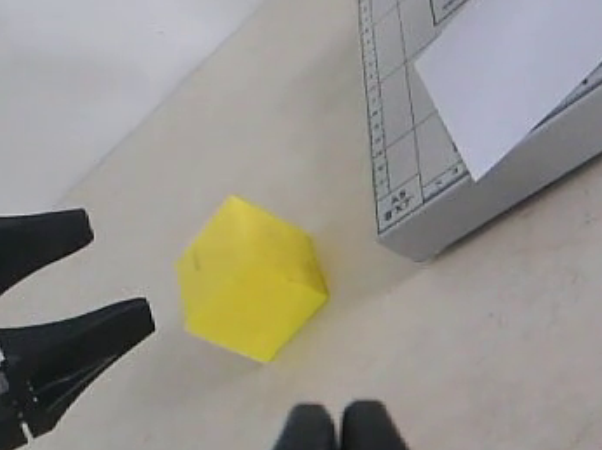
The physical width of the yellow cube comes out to 8.0 cm.
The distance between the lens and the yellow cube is 46.5 cm.
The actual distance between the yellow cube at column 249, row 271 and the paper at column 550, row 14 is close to 20.3 cm.
